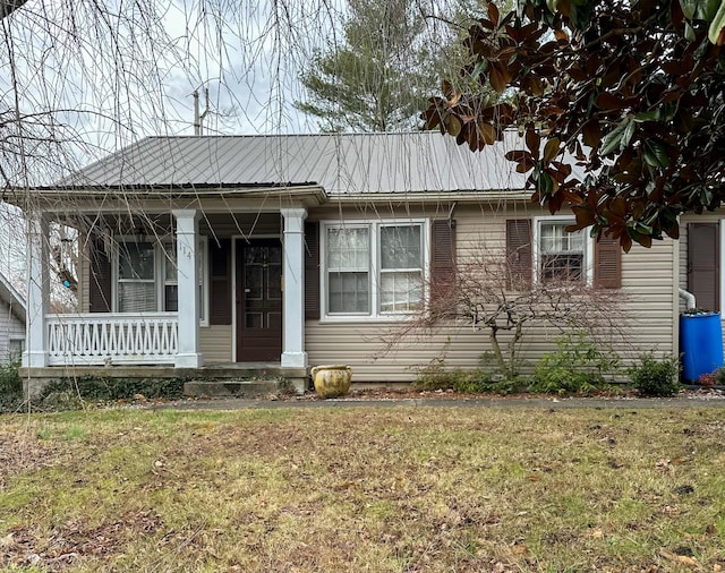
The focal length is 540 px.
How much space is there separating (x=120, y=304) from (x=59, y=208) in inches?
281

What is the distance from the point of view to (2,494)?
3.75 metres

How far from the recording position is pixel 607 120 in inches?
99.3

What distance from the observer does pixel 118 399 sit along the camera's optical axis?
26.2 ft

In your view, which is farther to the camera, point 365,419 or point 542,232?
point 542,232

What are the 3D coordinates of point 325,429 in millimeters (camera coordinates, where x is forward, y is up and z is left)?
(5453, -1447, 372)

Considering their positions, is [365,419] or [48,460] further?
[365,419]

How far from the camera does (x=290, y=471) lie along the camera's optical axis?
4.12 meters

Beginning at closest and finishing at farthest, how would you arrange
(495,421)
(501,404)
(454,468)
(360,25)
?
(360,25)
(454,468)
(495,421)
(501,404)

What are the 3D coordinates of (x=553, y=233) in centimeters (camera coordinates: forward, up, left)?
(844, 82, -298)

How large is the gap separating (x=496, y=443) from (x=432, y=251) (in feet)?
13.5

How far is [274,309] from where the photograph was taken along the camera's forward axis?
9.69m

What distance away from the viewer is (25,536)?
10.3ft

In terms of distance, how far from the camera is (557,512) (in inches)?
130

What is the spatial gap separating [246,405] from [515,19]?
5899mm

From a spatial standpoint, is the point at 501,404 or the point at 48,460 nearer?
the point at 48,460

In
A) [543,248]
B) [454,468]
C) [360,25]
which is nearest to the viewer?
[360,25]

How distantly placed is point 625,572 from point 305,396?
5623mm

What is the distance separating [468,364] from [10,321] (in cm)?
1241

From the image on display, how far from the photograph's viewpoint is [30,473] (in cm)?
419

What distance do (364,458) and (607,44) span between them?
337cm

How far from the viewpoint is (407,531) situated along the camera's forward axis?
3.11 metres

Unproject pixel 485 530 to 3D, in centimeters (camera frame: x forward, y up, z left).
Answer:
(310, -140, -71)
